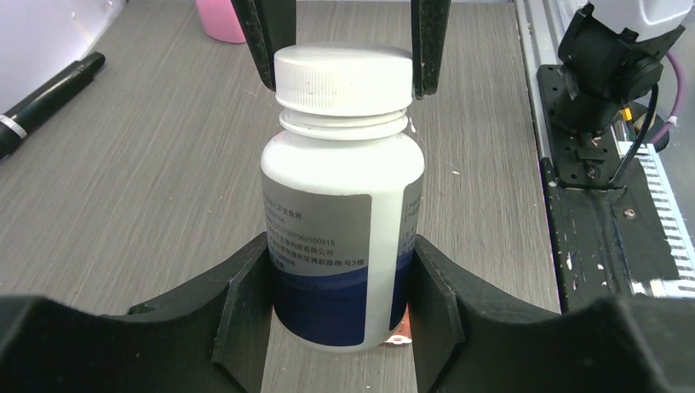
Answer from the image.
[INFO] estimated depth of the white plastic pill bottle located at (x=342, y=212): 94 mm
[INFO] lens-to-pixel (x=29, y=23) distance: 553 mm
[INFO] pixel (x=94, y=129) or pixel (x=189, y=284) farther away: pixel (x=94, y=129)
[INFO] depth reading for pixel (x=539, y=46): 541 mm
[INFO] pixel (x=195, y=164) depth estimate: 473 mm
[INFO] nearer the camera, pixel (x=69, y=299) or pixel (x=537, y=82): pixel (x=69, y=299)
[INFO] est. distance pixel (x=537, y=82) to the white plastic pill bottle located at (x=342, y=212): 511 mm
